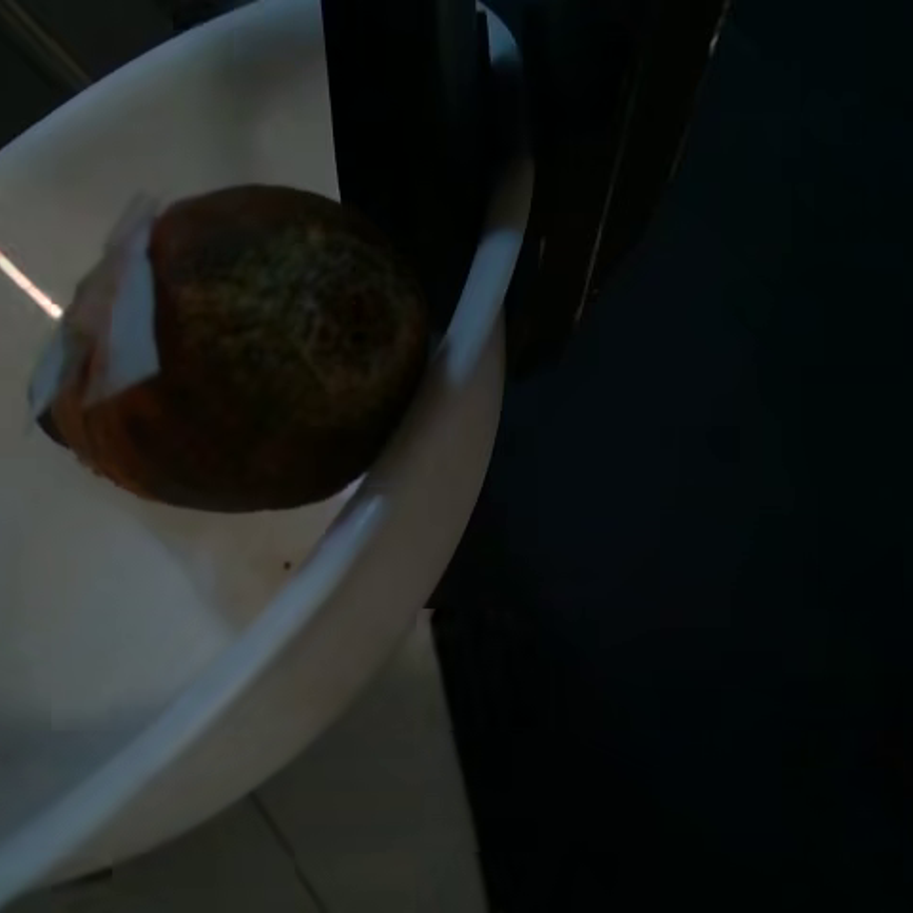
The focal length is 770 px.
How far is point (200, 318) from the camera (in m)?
0.064
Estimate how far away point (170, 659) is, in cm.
13.1
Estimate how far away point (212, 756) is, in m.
0.066
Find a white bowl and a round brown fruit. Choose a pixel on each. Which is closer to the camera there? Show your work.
White bowl: pixel (59, 666), depth ~ 13.6 cm
Round brown fruit: pixel (291, 322), depth ~ 6.5 cm
Comparison: 6.5 < 13.6
Closer to the camera: round brown fruit
